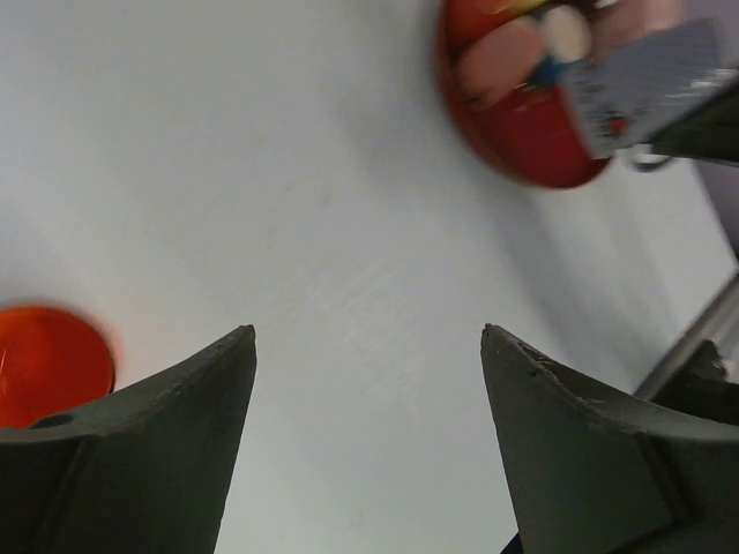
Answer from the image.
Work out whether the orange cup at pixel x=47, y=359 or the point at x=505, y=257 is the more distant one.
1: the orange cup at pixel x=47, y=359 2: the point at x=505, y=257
2
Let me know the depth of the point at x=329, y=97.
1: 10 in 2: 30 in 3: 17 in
3
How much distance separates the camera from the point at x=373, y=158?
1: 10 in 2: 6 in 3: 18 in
3
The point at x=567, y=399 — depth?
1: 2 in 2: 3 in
2
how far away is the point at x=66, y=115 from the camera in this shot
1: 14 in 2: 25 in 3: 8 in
1
